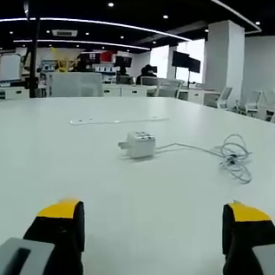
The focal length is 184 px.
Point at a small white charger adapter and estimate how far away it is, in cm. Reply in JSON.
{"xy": [139, 144], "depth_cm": 27.8}
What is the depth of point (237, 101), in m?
4.386
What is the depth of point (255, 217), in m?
0.073
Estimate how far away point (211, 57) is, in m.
4.423
